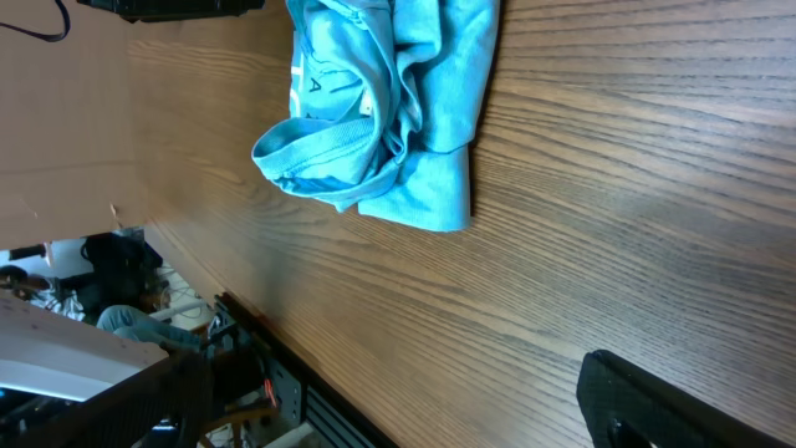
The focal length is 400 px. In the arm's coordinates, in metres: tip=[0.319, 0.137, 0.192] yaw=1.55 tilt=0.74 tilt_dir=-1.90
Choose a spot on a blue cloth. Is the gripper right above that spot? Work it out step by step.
Blue cloth: at (366, 149)
Where the gripper would land: (615, 226)
Error right in the image: about -0.139 m
Error up in the image: about 0.044 m
Image right, in the arm's axes = (cos(yaw), sin(yaw)) = (cos(1.55), sin(1.55)) = (0.021, 1.000)
Image up, in the arm's axes = (-sin(yaw), cos(yaw)) = (-1.000, 0.021)
Move = error right * image right + error up * image up = -0.139 * (0.021, 1.000) + 0.044 * (-1.000, 0.021) = (-0.047, -0.138) m
New position = tip + move = (0.319, 0.137) + (-0.047, -0.138) = (0.272, -0.001) m
Distance to move = sqrt((-0.047)^2 + (-0.138)^2) = 0.146 m
Lined up (within 0.02 m)? 0.146 >= 0.02, so no
